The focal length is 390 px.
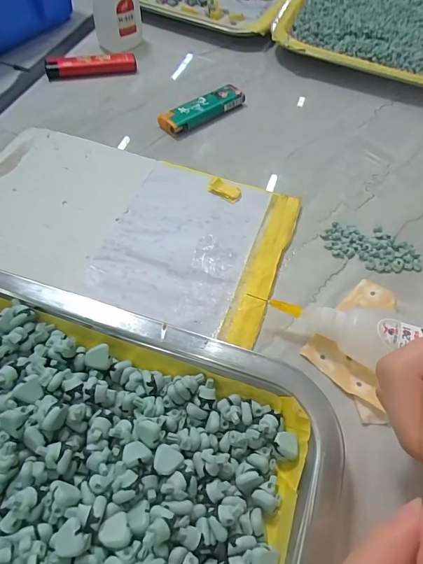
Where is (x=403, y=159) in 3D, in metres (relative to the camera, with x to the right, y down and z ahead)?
(0.156, -0.100, 0.319)

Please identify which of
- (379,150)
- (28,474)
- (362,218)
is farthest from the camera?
(379,150)

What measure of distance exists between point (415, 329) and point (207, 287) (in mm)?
115

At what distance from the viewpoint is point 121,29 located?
1.231 feet

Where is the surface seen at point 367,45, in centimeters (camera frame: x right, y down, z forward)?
(15.9, -24.3, 40.2)

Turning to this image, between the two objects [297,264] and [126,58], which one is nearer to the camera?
[297,264]

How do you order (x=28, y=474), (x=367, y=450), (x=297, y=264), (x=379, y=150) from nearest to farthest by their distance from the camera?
1. (x=28, y=474)
2. (x=367, y=450)
3. (x=297, y=264)
4. (x=379, y=150)

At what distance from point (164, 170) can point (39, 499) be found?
21.7cm

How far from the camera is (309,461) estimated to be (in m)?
0.174

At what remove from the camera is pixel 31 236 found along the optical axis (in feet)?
0.821

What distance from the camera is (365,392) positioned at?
205mm

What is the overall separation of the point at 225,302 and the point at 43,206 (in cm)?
14.1

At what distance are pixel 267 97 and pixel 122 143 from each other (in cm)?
14.3

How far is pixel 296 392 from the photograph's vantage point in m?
0.187

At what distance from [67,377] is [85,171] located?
162 millimetres

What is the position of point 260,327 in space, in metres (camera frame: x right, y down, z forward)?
(0.028, 0.026, 0.226)

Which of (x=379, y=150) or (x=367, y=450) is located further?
(x=379, y=150)

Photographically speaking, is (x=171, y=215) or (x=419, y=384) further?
(x=171, y=215)

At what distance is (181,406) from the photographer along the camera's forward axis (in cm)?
19.2

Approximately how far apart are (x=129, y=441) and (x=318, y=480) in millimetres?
84

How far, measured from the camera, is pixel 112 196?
10.64 inches

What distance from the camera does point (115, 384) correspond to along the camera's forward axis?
0.645 feet

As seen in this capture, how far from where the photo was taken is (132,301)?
0.226 meters
